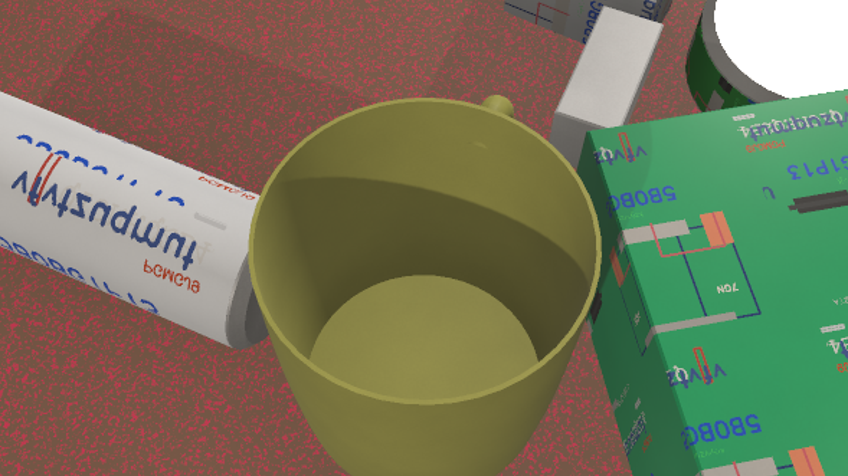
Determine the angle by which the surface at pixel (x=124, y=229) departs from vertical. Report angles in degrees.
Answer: 62°
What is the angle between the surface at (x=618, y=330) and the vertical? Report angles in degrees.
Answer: 0°
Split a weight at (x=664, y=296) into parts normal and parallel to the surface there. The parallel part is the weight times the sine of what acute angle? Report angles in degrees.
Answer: 0°
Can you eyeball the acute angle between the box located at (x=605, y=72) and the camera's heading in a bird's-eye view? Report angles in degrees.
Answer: 23°
